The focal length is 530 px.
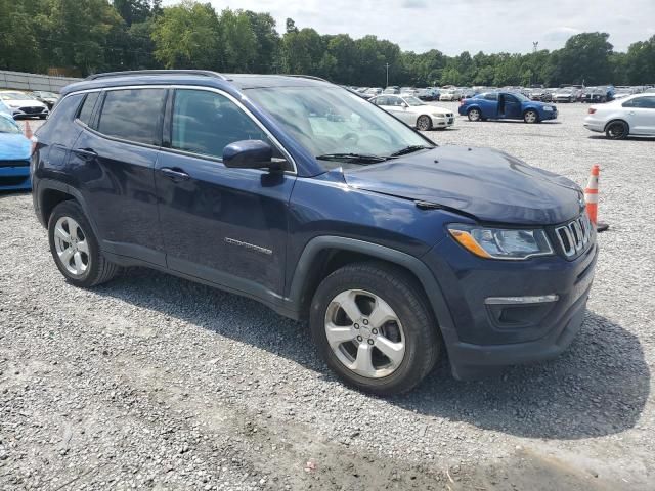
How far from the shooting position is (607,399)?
10.3ft

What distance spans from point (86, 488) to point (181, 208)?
191 cm

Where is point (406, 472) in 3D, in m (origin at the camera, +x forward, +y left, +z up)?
(2.58, -0.39, -1.10)

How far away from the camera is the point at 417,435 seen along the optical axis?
2848mm

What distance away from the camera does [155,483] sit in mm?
2498

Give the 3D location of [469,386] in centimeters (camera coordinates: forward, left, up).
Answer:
(330, -88, -88)

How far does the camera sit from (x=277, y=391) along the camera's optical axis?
3.26m

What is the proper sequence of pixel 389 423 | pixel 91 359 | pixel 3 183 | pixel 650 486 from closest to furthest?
1. pixel 650 486
2. pixel 389 423
3. pixel 91 359
4. pixel 3 183

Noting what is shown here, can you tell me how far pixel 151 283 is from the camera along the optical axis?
5008 millimetres

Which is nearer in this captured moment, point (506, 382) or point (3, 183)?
point (506, 382)

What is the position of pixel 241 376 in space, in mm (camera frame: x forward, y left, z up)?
(3418, 558, -848)

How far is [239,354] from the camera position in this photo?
370cm

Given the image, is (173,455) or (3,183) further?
(3,183)

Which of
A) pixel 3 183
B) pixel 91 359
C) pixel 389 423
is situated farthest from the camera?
pixel 3 183

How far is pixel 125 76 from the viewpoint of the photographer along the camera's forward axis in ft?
14.6

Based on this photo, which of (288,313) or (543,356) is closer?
(543,356)

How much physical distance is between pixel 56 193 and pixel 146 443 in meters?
2.97

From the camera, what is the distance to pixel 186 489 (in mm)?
2461

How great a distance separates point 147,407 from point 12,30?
78.8 m

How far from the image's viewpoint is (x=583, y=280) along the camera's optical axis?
3043 mm

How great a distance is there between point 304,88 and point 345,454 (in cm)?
267

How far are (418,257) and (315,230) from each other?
0.65m

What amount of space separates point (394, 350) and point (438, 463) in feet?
2.09
